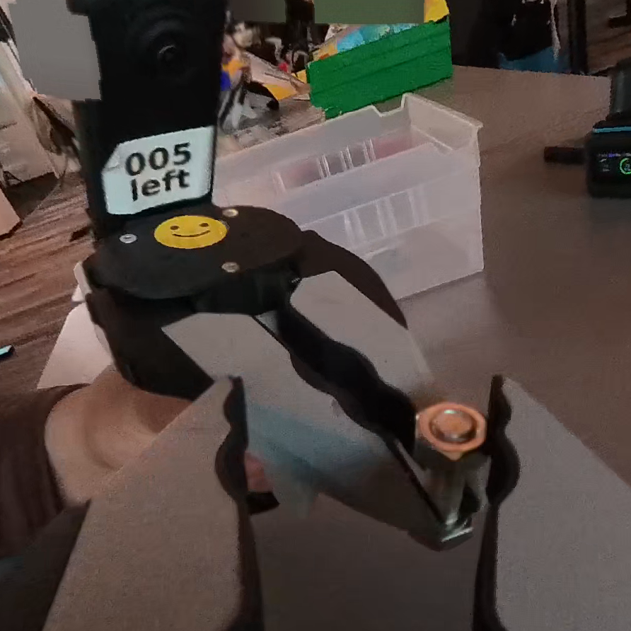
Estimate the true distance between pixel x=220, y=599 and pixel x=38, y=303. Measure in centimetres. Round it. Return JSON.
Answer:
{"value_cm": 403}
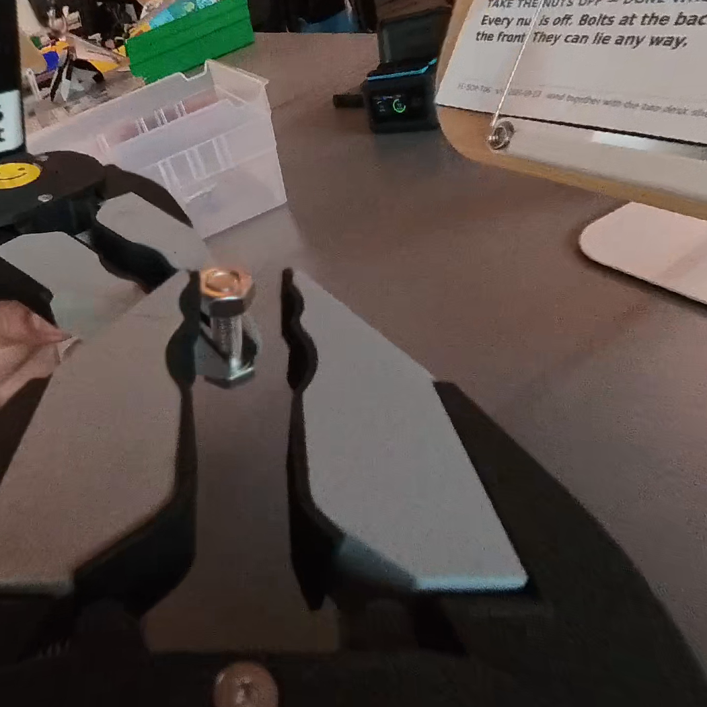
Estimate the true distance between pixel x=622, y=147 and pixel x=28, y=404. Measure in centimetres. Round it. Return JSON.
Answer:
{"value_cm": 21}
